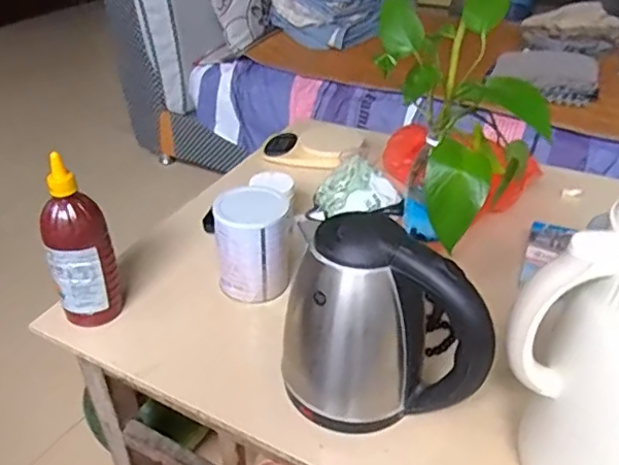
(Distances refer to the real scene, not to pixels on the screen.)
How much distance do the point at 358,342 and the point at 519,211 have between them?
0.597 m

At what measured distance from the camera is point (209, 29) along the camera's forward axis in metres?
1.967

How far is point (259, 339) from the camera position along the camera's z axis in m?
0.846

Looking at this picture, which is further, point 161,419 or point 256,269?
point 161,419

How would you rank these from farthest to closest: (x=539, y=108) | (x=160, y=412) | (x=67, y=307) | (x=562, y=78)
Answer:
(x=562, y=78) > (x=160, y=412) > (x=67, y=307) > (x=539, y=108)

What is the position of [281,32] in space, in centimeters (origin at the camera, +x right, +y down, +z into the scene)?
(-10.5, -70.8, 204.6)

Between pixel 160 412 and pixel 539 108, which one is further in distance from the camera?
pixel 160 412

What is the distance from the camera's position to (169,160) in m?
2.241

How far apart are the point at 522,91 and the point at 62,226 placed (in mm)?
522

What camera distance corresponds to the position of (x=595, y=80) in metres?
1.652

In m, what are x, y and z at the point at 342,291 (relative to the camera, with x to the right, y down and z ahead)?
(0.030, 0.058, 0.569)

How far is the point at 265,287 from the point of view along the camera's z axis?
0.780m

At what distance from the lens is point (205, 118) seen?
2.054 meters

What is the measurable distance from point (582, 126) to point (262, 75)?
3.147 feet

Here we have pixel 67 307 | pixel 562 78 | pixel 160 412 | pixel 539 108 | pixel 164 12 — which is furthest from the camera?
pixel 164 12

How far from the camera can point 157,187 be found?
224.5 centimetres

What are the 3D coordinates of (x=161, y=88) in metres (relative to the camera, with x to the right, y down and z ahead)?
(-0.540, -0.521, 2.036)

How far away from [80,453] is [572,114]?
1462 millimetres

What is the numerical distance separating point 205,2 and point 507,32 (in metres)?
1.051

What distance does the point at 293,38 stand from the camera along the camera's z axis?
2021mm

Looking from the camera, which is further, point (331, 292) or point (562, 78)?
point (562, 78)

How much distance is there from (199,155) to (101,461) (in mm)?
1218

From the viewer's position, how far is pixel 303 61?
80.81 inches
